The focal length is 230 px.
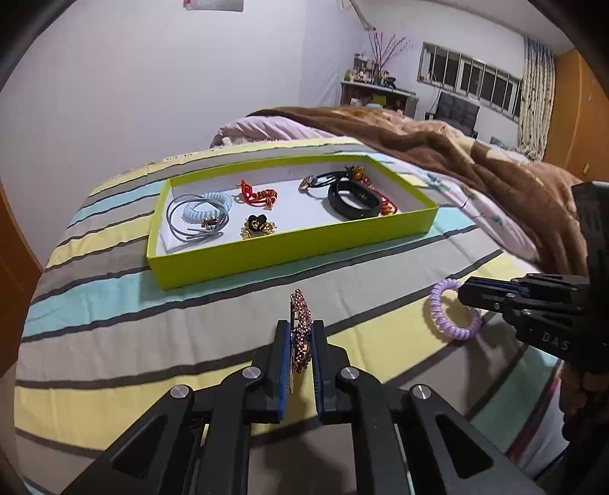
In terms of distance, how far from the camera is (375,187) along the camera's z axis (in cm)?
30.9

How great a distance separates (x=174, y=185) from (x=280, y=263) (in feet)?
0.57

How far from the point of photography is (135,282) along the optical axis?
0.17 metres

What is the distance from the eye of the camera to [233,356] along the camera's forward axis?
0.13m

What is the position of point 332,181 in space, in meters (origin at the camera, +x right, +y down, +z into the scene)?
(0.036, -0.101, 0.265)

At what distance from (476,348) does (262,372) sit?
0.17m

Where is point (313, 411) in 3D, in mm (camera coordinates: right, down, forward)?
(6, 81, 112)

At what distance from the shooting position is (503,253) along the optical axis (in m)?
0.23

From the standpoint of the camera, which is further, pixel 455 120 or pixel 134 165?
pixel 455 120

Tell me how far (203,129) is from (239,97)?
33.4 cm

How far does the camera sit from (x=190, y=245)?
0.20 m

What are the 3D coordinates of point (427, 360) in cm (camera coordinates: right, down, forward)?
(8.5, 6.5, 13.4)

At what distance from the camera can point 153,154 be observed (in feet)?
3.18

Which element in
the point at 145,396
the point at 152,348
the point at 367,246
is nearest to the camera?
the point at 145,396

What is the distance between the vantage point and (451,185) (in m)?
0.46

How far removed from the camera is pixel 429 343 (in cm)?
14.4

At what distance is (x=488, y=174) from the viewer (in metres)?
0.49

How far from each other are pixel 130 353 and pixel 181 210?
17.3 centimetres

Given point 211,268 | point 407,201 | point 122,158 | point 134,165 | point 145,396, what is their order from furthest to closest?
point 134,165 → point 122,158 → point 407,201 → point 211,268 → point 145,396

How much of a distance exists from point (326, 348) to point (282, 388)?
0.03 metres

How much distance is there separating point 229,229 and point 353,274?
0.404 feet

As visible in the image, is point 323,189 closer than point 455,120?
Yes

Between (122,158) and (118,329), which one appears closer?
(118,329)
